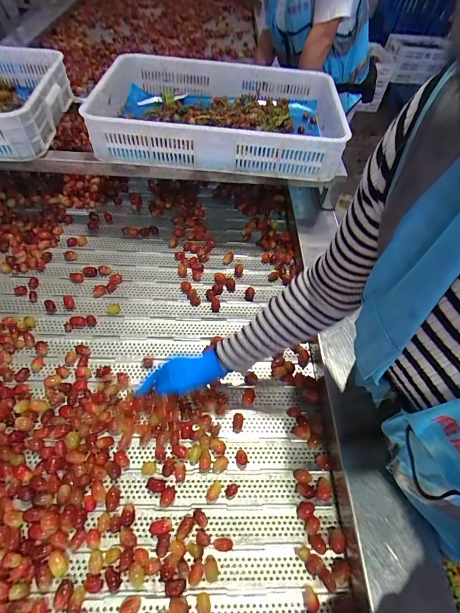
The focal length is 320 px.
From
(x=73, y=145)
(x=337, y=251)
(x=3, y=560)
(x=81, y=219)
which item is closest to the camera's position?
(x=337, y=251)

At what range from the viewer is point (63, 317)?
2.322ft

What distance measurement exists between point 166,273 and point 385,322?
1.968ft

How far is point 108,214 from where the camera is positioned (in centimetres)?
92.6

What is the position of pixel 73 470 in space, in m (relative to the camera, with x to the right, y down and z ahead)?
(-0.256, 0.269, 0.527)

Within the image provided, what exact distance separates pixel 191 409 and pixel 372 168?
0.484 m

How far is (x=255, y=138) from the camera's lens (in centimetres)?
69.5

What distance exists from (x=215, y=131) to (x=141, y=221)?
0.341 meters

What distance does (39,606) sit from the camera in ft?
1.428

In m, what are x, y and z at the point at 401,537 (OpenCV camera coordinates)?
(0.246, 0.333, 0.463)

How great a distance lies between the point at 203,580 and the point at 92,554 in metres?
0.165

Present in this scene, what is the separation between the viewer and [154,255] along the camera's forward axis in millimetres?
846

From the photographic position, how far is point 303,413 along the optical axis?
23.95 inches

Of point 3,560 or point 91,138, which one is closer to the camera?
point 3,560

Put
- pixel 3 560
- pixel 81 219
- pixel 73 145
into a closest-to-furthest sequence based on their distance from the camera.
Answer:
pixel 3 560
pixel 81 219
pixel 73 145

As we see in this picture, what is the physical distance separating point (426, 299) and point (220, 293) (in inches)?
21.56

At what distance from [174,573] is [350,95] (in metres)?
1.518

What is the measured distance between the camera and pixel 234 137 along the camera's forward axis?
2.306 ft

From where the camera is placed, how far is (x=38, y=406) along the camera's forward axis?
58.2 centimetres

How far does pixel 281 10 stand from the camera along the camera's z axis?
105.0 centimetres

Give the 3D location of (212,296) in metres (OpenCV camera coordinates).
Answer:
(-0.042, -0.023, 0.767)

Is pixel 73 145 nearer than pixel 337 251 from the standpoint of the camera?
No

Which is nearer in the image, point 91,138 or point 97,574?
point 97,574
